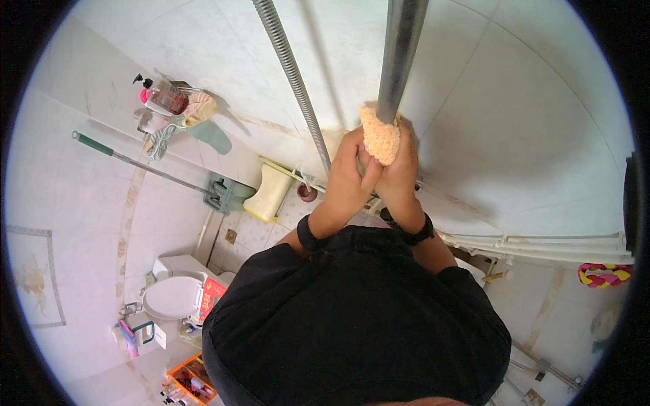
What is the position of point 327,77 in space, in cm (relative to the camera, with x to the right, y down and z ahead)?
(0.8, -18.9, 26.6)

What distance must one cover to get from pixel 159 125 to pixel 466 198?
973mm

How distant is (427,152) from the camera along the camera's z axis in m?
0.346

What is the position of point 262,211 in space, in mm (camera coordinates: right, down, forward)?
(-410, 47, 1409)

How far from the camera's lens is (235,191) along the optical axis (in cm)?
131.6

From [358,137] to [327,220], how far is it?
13.0cm

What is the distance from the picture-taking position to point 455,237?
1.007 metres

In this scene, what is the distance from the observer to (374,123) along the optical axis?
22.9cm

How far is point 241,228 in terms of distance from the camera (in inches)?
65.25

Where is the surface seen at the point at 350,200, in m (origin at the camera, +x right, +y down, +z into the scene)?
(0.038, -0.006, 0.280)

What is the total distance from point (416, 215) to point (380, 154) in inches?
4.91

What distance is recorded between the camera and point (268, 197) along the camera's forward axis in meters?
1.434

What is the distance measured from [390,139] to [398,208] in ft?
0.359

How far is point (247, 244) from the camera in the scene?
161.6 cm

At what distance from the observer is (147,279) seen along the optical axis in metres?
0.990

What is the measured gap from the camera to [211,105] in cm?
48.1
